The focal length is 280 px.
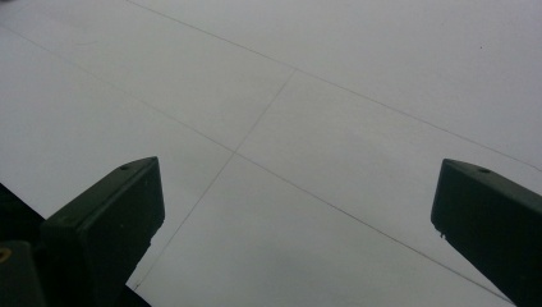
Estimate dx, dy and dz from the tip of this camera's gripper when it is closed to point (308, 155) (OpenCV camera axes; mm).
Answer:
(19, -5, 92)

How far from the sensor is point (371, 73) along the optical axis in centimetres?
23.5

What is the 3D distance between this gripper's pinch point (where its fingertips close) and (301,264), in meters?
0.086

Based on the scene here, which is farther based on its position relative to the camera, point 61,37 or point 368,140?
point 61,37

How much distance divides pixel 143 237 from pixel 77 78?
24.3 centimetres

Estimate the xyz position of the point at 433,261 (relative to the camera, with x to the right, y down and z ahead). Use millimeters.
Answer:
(99, 65, 166)

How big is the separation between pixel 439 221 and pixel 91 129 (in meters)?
0.247

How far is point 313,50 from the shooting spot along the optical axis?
0.822ft

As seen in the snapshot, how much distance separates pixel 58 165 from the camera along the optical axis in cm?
21.4

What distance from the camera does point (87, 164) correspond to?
0.212m

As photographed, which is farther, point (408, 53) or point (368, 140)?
point (408, 53)

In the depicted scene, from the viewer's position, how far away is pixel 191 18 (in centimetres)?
28.1

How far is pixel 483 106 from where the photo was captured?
0.213 m

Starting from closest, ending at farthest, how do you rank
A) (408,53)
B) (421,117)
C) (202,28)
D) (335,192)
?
1. (335,192)
2. (421,117)
3. (408,53)
4. (202,28)

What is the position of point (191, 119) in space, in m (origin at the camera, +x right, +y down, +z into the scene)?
(-0.064, -0.027, 0.225)

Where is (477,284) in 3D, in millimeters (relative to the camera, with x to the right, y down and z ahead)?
(119, 76, 159)

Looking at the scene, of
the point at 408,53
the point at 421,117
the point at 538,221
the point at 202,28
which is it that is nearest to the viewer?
the point at 538,221

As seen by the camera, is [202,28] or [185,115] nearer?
[185,115]

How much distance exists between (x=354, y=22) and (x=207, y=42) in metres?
0.141

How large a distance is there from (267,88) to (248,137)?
0.049 meters

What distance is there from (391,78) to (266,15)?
13.6cm

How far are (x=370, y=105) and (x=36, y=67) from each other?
30.8 cm

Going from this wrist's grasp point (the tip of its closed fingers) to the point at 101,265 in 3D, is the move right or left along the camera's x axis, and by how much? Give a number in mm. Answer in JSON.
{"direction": "left", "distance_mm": 45}

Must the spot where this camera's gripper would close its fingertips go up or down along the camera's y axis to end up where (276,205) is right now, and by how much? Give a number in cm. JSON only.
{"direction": "down", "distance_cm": 2.9}

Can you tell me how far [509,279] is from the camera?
0.069 meters

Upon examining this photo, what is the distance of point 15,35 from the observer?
0.932 feet

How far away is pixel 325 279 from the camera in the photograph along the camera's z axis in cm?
16.6
